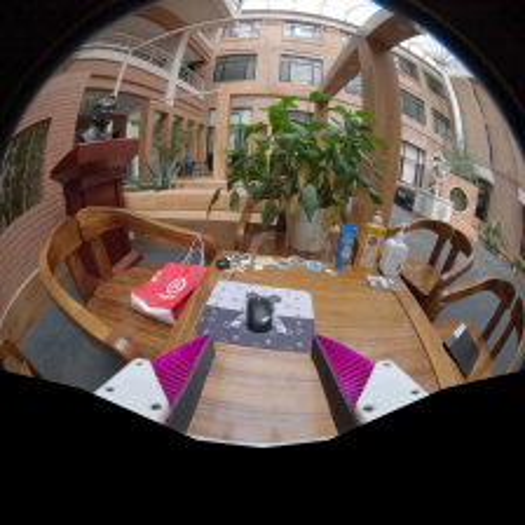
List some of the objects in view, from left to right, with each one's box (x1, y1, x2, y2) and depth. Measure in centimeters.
1. wooden chair: [40, 206, 218, 361], 58.3 cm
2. red paper bag: [131, 262, 206, 323], 68.0 cm
3. gray mouse pad: [197, 281, 314, 352], 44.0 cm
4. black computer mouse: [216, 258, 230, 270], 62.0 cm
5. wooden chair: [234, 199, 286, 251], 102.8 cm
6. black computer mouse: [246, 298, 272, 333], 43.2 cm
7. small sticker: [307, 260, 321, 272], 68.8 cm
8. blue tube: [335, 225, 356, 272], 61.1 cm
9. orange bottle: [354, 211, 387, 274], 59.6 cm
10. white pump bottle: [380, 223, 408, 277], 60.6 cm

